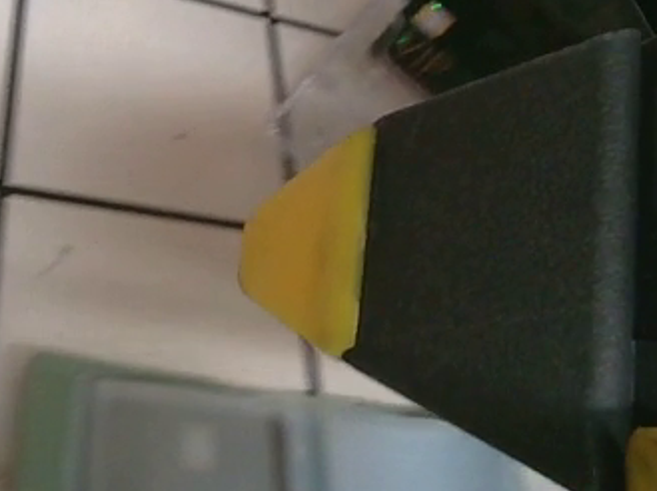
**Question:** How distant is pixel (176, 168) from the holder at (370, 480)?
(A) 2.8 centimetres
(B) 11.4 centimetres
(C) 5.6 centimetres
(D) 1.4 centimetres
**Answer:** B

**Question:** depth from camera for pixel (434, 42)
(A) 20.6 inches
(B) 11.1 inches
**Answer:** B

